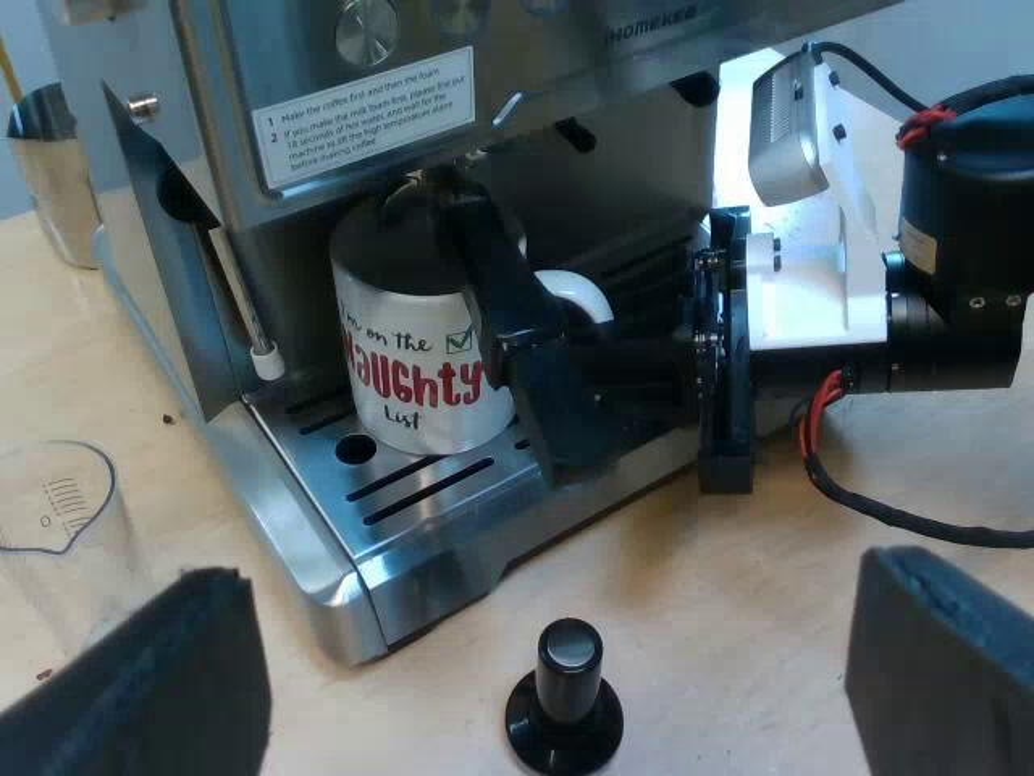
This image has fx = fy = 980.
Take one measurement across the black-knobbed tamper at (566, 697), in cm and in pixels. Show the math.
Actual span: about 4.5 cm
Endpoints: (509, 697), (616, 697)
Span in the image = 616 - 509 = 107 px
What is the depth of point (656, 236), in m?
0.565
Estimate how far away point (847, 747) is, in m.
0.415
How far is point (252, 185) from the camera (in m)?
0.272
